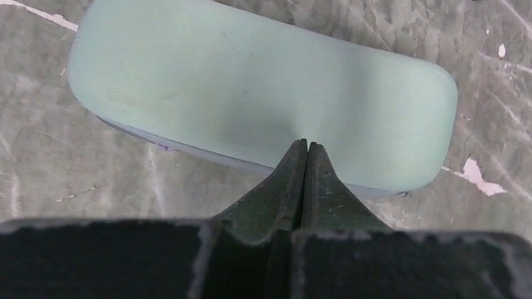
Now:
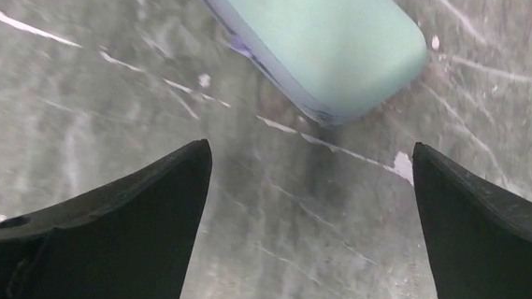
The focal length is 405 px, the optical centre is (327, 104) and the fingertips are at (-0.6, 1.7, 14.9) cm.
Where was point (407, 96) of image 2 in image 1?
[475, 104]
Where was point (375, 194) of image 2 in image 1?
[446, 198]
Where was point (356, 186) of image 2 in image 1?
[430, 191]
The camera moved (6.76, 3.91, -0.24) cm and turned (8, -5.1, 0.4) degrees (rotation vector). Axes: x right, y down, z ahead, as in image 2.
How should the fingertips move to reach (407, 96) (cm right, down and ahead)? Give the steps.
Same point in image 1: (475, 104)
Lens distortion: small
Without the rotation = (475, 104) rotated by (-8, 5.1, -0.4) degrees = (519, 161)
Shift in x = 519 - 407 = 112 px
Pixels from centre = 519 - 327 = 192 px
Depth = (focal length * move right - pixels from centre * move ahead) / shift = (405 * 6.76 - 192 * (-0.24)) / 112 = (2737.8 - (-46.08)) / 112 = 2783.88 / 112 = 24.9 cm
Right of the camera = (x - centre x) * depth / focal length = (407 - 327) * 24.9 / 405 = 4.9 cm
Down from the camera = (y - centre y) * depth / focal length = (96 - 104) * 24.9 / 405 = -0.5 cm
Offset = (right, down, depth) - fingertips = (4.9, -0.5, 24.9) - (-0.6, 1.7, 14.9) = (5.5, -2.2, 10.0) cm
Would the fingertips close on that exact spot? no
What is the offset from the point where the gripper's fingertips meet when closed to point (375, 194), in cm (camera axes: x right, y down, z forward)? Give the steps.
Same point in image 1: (446, 198)
Lens distortion: small
Without the rotation = (446, 198) rotated by (-8, 5.1, -0.4) degrees = (494, 263)
Shift in x = 494 - 375 = 119 px
Pixels from centre = 494 - 327 = 167 px
Depth = (focal length * move right - pixels from centre * move ahead) / shift = (405 * 6.76 - 167 * (-0.24)) / 119 = (2737.8 - (-40.08)) / 119 = 2777.88 / 119 = 23.3 cm
Right of the camera = (x - centre x) * depth / focal length = (375 - 327) * 23.3 / 405 = 2.8 cm
Down from the camera = (y - centre y) * depth / focal length = (194 - 104) * 23.3 / 405 = 5.2 cm
Offset = (right, down, depth) - fingertips = (2.8, 5.2, 23.3) - (-0.6, 1.7, 14.9) = (3.4, 3.5, 8.4) cm
Would the fingertips close on that exact spot? no
